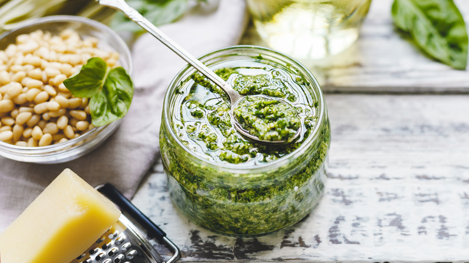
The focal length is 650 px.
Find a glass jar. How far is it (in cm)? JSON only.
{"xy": [243, 182], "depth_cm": 30.6}
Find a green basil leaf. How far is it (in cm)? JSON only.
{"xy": [112, 98], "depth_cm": 34.5}
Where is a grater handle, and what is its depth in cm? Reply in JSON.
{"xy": [131, 211], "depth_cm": 34.9}
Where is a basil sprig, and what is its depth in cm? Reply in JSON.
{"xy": [103, 90], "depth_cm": 34.6}
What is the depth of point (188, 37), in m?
0.414
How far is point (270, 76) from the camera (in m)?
0.342
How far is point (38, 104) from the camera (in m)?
0.348
